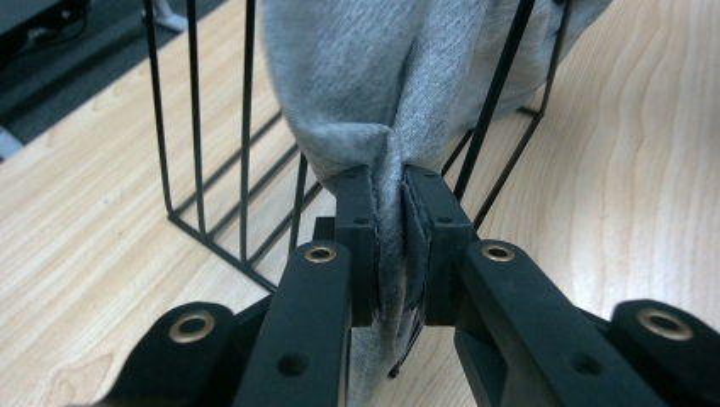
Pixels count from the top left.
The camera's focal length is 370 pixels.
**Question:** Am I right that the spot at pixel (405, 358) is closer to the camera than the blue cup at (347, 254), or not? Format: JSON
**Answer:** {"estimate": null}

**Question:** Point to the fabric, then give the depth in cm. Format: JSON
**Answer:** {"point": [382, 94], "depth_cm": 12.5}

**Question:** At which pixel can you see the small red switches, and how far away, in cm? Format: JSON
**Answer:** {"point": null, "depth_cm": null}

